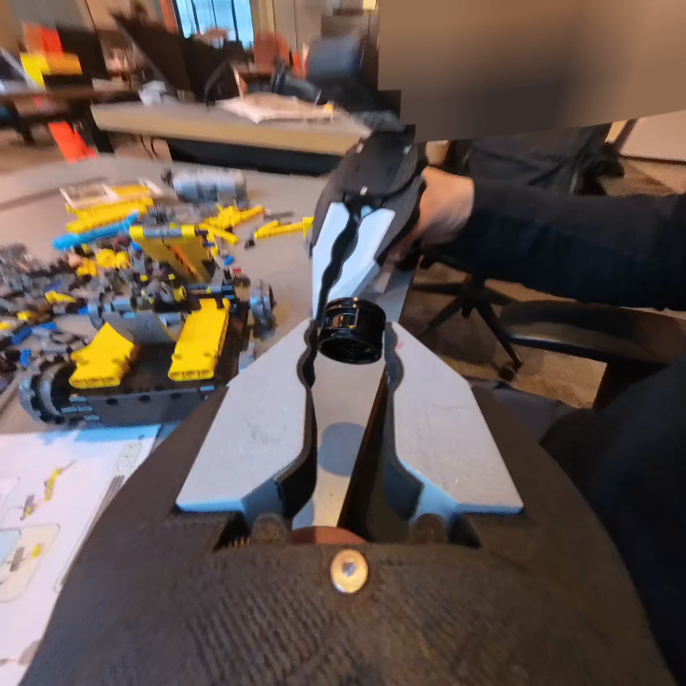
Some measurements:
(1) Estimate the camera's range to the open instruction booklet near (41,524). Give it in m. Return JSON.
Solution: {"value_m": 0.147}
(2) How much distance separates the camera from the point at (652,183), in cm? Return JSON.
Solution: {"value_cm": 346.8}
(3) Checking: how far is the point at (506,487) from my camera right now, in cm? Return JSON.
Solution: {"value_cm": 6.4}
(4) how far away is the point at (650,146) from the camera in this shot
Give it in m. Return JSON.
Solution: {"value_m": 4.083}
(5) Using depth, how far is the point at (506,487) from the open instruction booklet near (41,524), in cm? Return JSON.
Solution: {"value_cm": 20.0}
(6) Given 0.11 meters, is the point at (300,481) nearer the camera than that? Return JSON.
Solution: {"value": true}
